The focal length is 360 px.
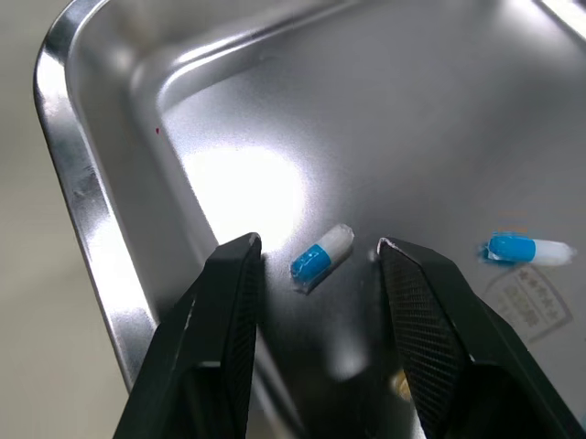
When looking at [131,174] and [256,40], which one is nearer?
[131,174]

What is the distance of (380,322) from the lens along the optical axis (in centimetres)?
10.3

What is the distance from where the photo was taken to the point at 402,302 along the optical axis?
0.098m

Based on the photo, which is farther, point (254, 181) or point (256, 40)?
point (256, 40)

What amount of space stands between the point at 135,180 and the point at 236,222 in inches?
1.30

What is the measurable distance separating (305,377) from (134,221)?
0.208 ft

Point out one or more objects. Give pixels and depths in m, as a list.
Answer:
- blue-white capsule (322, 259): 0.106 m

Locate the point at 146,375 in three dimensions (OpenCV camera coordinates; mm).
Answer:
(-25, 26, 61)

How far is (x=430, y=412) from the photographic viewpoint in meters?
0.074

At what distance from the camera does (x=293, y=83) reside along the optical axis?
135mm

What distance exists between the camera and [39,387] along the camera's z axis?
9.9 cm

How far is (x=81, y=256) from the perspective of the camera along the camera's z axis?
0.112 meters

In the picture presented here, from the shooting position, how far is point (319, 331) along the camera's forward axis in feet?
0.337

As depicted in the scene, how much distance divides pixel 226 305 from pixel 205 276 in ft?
0.048

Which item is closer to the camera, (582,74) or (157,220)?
(157,220)

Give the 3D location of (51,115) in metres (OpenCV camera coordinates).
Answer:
(-0.071, -0.031, 0.104)

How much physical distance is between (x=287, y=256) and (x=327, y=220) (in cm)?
1.7

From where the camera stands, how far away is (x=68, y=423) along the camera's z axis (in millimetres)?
96
